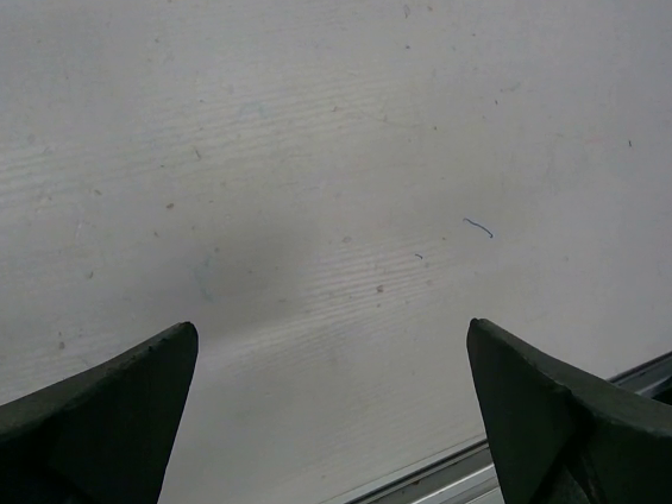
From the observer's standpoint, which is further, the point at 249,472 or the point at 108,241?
the point at 249,472

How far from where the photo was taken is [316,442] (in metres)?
0.27

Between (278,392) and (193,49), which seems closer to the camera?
(193,49)

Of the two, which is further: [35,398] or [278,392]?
[278,392]

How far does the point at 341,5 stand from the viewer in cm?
25.2

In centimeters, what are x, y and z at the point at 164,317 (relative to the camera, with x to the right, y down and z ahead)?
(-8.7, 3.4, 23.9)

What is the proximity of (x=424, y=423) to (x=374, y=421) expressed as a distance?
3.4 centimetres

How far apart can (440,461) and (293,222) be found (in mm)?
180

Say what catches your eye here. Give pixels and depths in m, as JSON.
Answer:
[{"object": "metal rail", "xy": [636, 379], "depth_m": 0.333}]

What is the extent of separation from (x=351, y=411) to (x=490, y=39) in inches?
9.46

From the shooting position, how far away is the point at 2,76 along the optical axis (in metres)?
0.21

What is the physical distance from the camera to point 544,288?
0.30 m

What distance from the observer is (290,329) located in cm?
25.8

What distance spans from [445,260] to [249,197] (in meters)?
0.12

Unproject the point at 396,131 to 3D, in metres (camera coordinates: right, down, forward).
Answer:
(0.035, -0.070, 0.266)

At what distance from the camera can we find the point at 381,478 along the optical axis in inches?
11.10

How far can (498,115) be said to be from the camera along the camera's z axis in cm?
28.4

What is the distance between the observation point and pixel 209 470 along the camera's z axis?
25.2 cm
